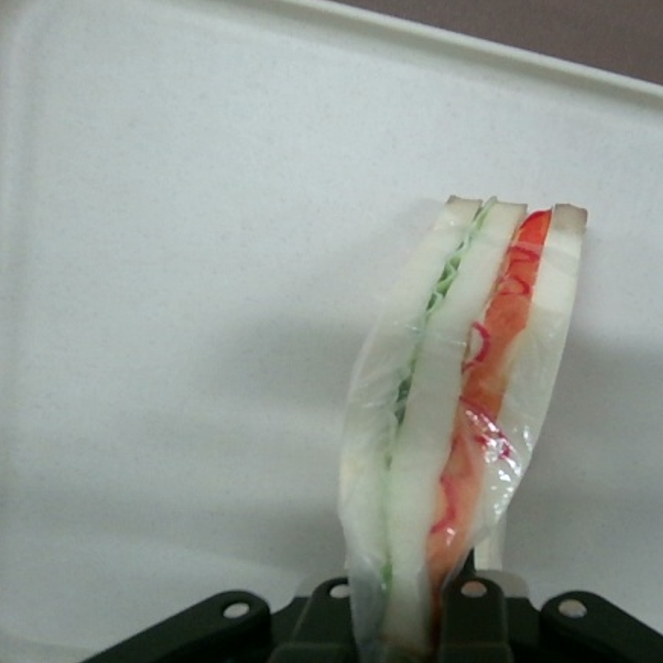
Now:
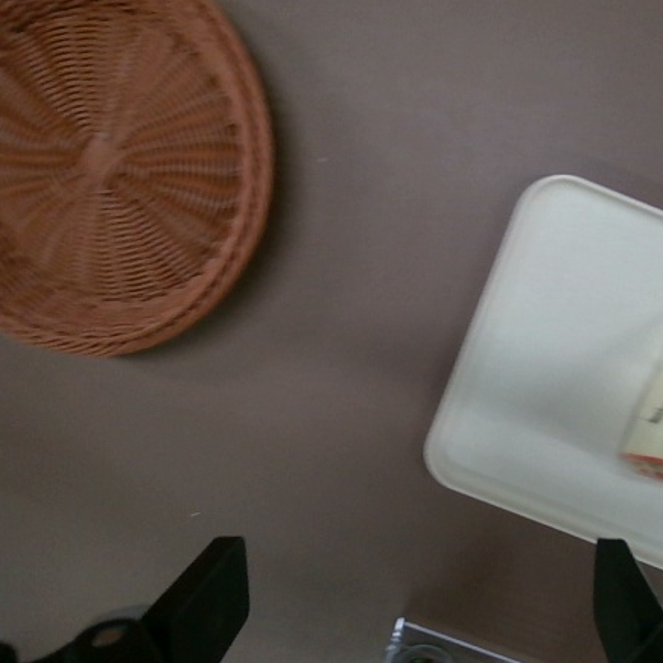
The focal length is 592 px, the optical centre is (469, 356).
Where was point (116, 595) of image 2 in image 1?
out of view
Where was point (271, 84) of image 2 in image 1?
out of view
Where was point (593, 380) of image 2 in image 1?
[264, 417]
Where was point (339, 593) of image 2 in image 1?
out of view
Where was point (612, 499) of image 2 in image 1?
hidden
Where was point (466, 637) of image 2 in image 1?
out of view
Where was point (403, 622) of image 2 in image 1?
out of view
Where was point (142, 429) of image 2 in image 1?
out of view
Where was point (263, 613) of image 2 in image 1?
out of view
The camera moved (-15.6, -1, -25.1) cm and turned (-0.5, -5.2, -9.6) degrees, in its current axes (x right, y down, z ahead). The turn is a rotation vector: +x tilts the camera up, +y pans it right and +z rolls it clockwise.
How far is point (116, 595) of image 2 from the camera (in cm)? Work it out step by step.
Same point in image 1: out of view, so can't triangulate
Depth by eye ~ 54.3 cm
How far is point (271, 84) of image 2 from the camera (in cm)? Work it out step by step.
Same point in image 1: out of view, so can't triangulate
Depth by eye ~ 44.5 cm
